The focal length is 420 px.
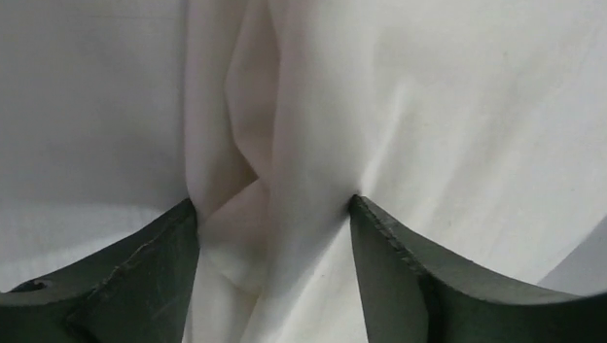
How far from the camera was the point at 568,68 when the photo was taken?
0.214 metres

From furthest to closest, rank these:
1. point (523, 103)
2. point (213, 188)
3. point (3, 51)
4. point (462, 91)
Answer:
point (523, 103) → point (462, 91) → point (213, 188) → point (3, 51)

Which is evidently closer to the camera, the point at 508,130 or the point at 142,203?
the point at 142,203

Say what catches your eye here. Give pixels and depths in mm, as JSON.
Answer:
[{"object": "shirt", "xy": [446, 63], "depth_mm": 170}]

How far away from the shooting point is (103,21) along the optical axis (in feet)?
0.373

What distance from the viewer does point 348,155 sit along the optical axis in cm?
14.6

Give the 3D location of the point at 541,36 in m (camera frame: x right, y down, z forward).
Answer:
(0.105, -0.060, 0.193)

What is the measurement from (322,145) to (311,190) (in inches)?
0.62

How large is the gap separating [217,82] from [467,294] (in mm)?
92

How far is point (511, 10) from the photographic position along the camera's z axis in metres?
0.176

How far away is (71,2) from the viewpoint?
108 millimetres

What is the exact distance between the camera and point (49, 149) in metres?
0.123

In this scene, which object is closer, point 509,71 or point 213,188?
point 213,188

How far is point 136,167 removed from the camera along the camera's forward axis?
0.457 ft

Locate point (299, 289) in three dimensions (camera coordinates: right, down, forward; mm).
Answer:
(-2, 44, 163)

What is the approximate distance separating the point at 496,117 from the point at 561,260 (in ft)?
0.621

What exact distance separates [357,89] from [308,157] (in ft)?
0.090

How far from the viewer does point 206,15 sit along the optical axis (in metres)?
0.120
